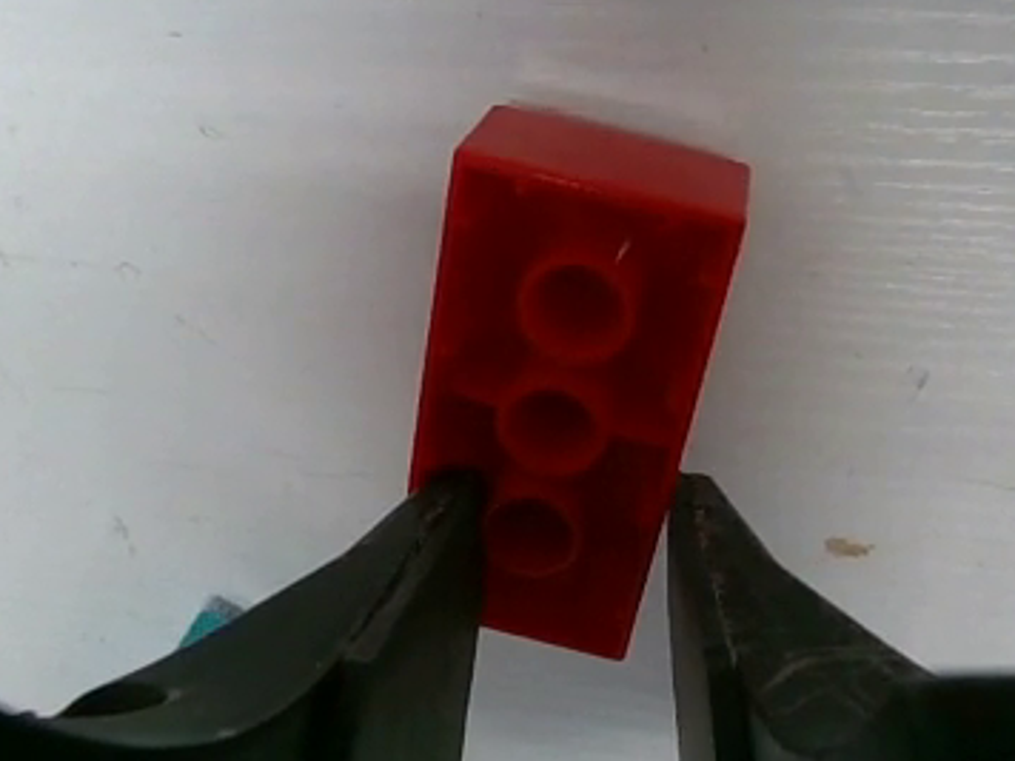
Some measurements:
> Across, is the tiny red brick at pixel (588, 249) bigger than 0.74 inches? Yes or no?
Yes
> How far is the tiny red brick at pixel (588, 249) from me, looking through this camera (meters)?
It's about 0.126 meters away.
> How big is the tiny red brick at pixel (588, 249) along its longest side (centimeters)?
7.0 centimeters end to end.
